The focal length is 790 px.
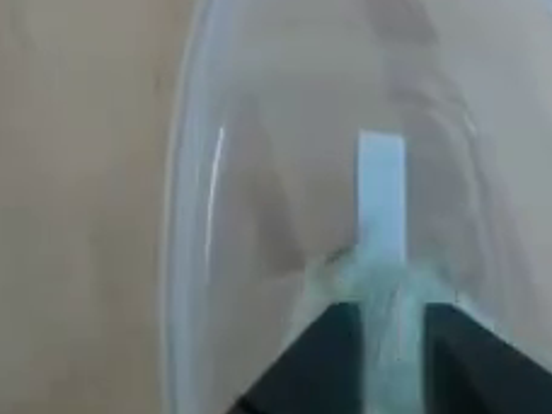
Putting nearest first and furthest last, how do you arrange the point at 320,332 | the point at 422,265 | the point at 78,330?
the point at 320,332
the point at 78,330
the point at 422,265

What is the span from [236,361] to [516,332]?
6.9 cm

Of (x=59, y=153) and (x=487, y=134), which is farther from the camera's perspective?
(x=487, y=134)

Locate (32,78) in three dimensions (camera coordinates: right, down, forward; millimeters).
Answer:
(-51, -27, 171)

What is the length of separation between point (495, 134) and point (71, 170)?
0.102 metres

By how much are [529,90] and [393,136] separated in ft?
0.138

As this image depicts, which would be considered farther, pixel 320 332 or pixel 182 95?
pixel 182 95

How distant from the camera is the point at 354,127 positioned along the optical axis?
0.613ft

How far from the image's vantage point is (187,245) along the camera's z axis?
0.171 metres

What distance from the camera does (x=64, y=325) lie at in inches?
6.33

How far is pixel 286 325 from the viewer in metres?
0.172

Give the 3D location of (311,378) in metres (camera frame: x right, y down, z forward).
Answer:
(0.004, 0.018, 0.082)

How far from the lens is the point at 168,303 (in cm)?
16.7

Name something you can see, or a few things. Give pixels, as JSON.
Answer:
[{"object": "clear plastic tub", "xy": [410, 69]}]

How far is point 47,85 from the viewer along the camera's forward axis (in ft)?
0.562

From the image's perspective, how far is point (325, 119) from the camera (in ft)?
0.609

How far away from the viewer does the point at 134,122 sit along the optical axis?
174 millimetres

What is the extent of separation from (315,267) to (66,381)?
2.25 inches
